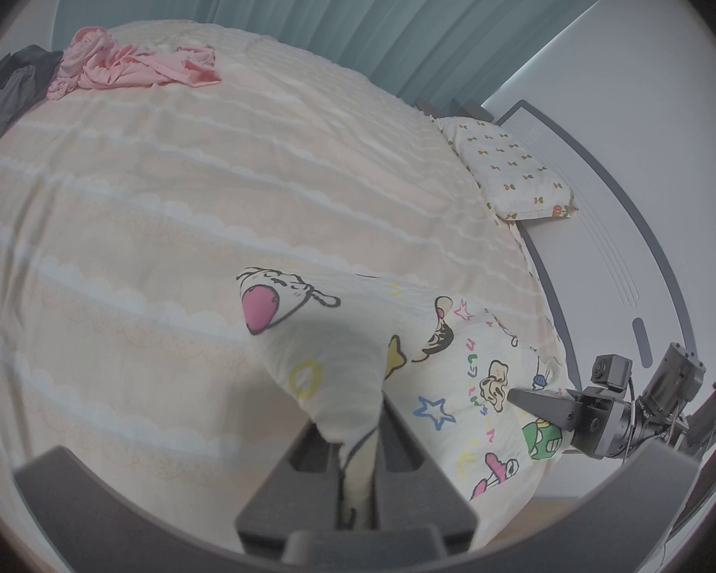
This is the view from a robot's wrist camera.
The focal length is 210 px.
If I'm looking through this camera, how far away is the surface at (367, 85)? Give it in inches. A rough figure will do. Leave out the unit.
26
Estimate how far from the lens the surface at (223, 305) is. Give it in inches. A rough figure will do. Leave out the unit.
5
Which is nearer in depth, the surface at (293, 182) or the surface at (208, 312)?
surface at (208, 312)
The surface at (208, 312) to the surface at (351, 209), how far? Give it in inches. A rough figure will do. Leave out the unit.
7
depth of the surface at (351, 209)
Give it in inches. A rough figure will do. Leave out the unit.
9
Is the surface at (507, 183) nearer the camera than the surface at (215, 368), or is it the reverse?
surface at (215, 368)
